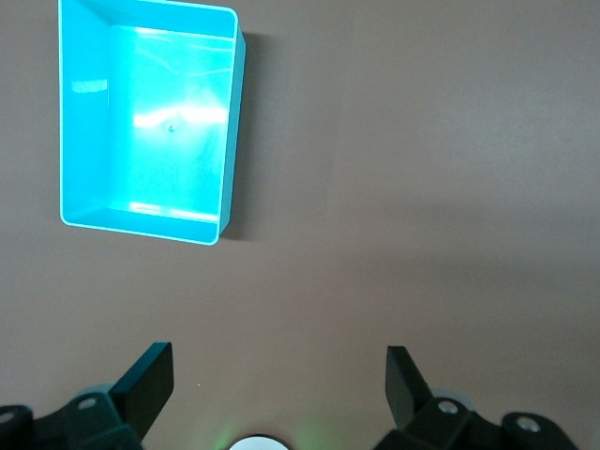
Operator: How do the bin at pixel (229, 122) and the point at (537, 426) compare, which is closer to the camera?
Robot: the point at (537, 426)
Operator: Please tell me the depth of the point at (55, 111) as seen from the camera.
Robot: 604 millimetres
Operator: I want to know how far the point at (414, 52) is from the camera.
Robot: 558 millimetres
